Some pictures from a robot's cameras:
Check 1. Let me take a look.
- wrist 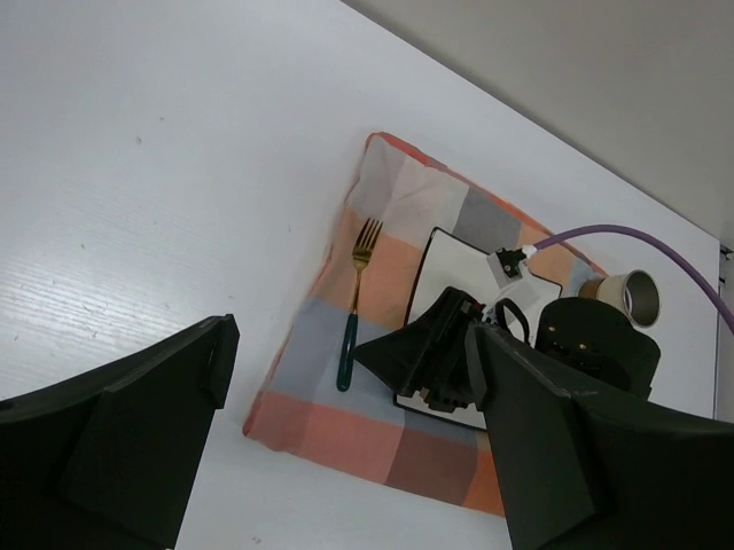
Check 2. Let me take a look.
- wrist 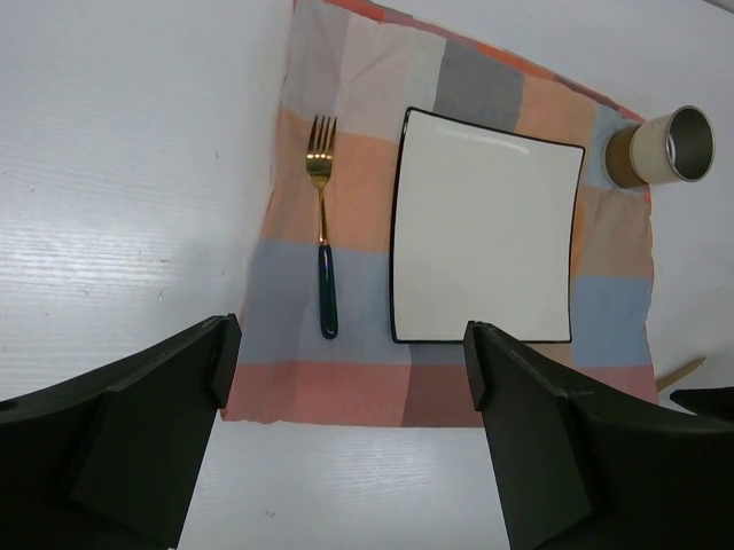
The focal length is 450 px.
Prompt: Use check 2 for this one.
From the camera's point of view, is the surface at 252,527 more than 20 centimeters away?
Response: yes

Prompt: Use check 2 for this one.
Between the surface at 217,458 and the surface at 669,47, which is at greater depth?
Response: the surface at 669,47

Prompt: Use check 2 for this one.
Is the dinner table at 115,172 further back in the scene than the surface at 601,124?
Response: no

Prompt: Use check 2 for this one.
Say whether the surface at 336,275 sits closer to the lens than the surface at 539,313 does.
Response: yes

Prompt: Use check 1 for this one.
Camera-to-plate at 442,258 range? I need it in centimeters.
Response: 53.5 centimeters

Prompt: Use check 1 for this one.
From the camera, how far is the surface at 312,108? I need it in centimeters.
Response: 51.9 centimeters

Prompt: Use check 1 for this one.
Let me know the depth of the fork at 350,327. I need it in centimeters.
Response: 48.2 centimeters

